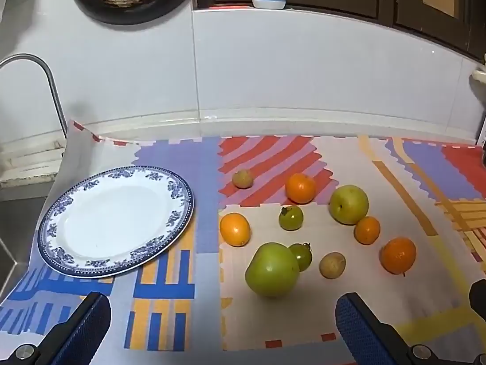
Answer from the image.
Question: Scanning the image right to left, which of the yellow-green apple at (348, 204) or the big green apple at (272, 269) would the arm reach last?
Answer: The big green apple

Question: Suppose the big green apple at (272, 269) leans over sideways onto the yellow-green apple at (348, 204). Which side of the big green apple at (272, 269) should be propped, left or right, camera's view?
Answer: Right

